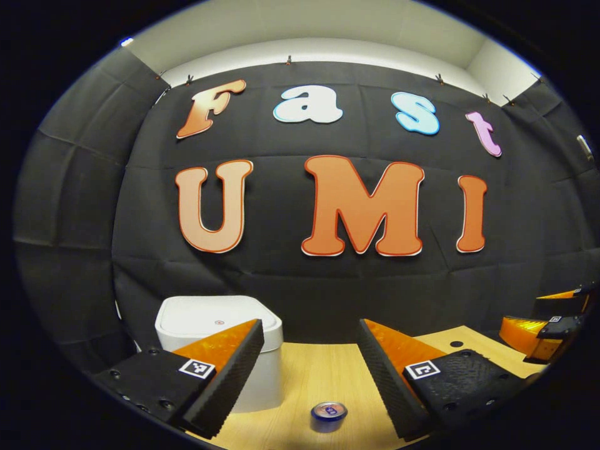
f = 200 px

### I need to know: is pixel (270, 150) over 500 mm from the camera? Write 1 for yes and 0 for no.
1

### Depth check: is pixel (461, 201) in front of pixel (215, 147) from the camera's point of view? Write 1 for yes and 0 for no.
1

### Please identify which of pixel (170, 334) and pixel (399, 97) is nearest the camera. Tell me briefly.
Pixel (170, 334) is nearer.

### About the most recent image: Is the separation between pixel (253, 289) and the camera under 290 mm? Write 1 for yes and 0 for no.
0

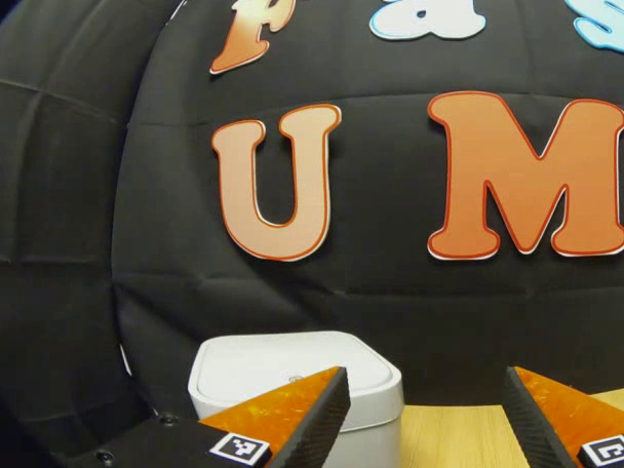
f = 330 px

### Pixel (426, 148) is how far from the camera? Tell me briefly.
About 555 mm from the camera.

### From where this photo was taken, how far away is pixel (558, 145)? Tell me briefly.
It's about 441 mm away.

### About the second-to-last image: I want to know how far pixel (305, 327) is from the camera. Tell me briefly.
Close to 655 mm.

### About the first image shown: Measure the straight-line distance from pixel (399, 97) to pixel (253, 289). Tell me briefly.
Straight line: 1054 mm.

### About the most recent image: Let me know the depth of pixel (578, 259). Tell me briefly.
It's 452 mm away.

